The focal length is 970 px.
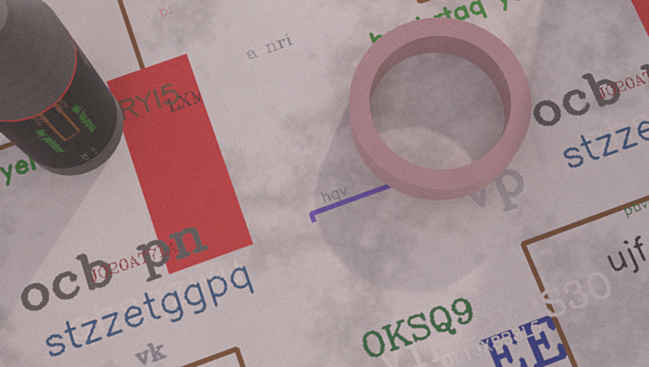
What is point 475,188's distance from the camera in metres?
0.520

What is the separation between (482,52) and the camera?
0.528 m

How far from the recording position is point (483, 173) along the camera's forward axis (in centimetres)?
50.8

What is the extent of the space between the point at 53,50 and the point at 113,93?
0.121m

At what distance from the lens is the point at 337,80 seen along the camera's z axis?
549 mm

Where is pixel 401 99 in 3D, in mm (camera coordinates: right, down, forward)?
(43, -47, 545)

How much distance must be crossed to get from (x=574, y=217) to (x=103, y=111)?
0.258 metres

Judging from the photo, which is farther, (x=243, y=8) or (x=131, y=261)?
(x=243, y=8)

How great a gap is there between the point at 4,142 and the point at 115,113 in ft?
0.232

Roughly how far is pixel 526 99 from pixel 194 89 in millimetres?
185

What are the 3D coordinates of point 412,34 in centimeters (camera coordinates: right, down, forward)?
(4.8, -8.1, 52.9)

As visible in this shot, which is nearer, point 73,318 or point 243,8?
point 73,318

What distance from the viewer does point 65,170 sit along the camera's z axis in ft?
1.738

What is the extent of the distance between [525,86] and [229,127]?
0.164 meters

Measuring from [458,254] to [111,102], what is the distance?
204 millimetres

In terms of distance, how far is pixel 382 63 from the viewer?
52.6 cm

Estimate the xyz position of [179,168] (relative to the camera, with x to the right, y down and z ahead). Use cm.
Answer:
(-8.1, -0.8, 53.9)

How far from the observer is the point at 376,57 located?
1.726 feet

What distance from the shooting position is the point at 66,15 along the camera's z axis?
56.4 cm

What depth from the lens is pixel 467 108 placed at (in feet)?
1.779
